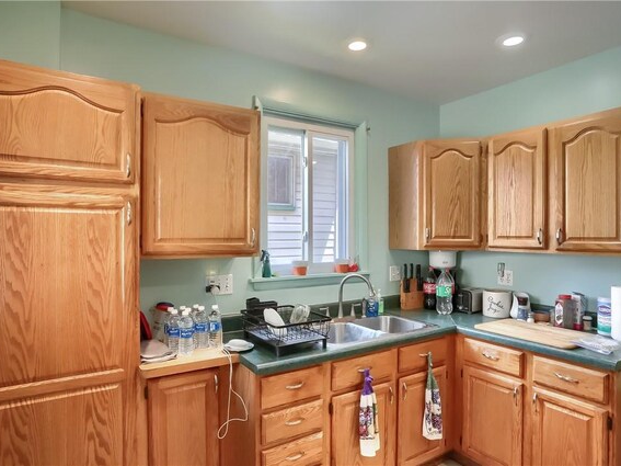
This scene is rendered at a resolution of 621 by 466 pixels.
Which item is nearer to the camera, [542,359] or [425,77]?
[542,359]

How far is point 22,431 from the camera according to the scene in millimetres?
1414

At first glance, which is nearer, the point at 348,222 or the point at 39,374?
the point at 39,374

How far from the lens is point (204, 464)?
5.91 feet

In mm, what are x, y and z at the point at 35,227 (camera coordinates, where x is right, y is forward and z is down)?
(-1008, 1430, -20)

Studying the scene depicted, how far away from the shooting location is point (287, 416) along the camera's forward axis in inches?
70.6

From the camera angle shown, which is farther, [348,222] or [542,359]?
[348,222]

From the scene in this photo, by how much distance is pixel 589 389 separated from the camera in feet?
6.18

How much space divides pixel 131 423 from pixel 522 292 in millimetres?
2532

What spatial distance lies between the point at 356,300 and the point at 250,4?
1.92 m

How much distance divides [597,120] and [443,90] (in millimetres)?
1121

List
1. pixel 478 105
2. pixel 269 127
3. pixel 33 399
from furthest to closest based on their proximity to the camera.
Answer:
1. pixel 478 105
2. pixel 269 127
3. pixel 33 399

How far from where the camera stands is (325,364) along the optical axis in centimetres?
193

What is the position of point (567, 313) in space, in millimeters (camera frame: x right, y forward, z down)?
(1525, 2381, 474)

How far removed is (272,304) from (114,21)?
169 cm

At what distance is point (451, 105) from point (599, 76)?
1.04 metres

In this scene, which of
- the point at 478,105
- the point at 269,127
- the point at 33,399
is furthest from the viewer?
the point at 478,105

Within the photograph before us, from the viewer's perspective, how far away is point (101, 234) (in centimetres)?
156

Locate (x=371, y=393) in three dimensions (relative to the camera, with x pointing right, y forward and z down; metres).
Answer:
(0.31, 2.01, 0.81)

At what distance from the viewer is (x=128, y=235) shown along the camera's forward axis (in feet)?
5.29

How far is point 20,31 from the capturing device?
1.71 meters

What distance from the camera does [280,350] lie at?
1.85 meters

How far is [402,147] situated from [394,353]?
1.49m
